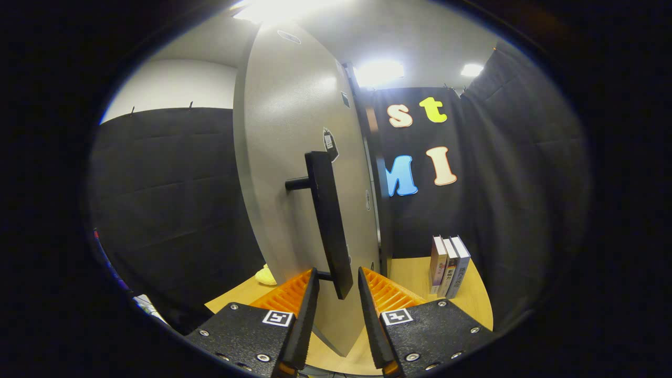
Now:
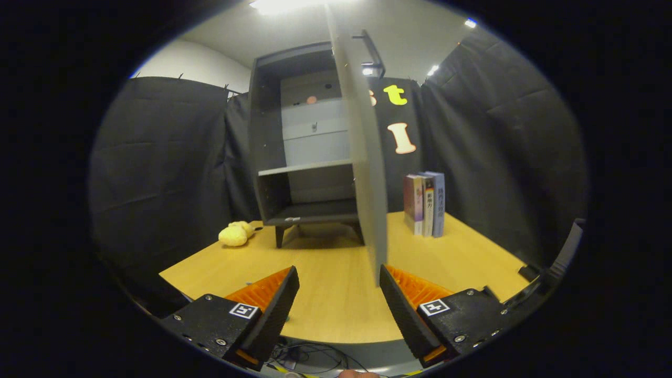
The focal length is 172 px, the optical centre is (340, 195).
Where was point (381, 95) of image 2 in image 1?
[418, 111]
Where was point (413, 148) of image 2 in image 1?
[454, 178]
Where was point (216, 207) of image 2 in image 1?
[254, 235]
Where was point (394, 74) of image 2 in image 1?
[428, 82]
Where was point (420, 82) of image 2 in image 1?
[458, 91]
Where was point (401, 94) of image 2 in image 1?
[439, 109]
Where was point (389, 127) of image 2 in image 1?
[428, 152]
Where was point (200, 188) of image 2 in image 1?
[236, 220]
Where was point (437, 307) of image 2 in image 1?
on the gripper
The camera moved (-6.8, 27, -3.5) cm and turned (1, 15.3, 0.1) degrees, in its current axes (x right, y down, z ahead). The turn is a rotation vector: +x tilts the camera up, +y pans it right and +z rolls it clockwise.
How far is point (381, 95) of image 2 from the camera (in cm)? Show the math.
Match in image 1: (418, 111)
Lens distortion: too large to triangulate
Estimated depth ≈ 104.6 cm
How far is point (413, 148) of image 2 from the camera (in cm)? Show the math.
Match in image 1: (454, 178)
Lens distortion: too large to triangulate
Estimated depth ≈ 109.0 cm
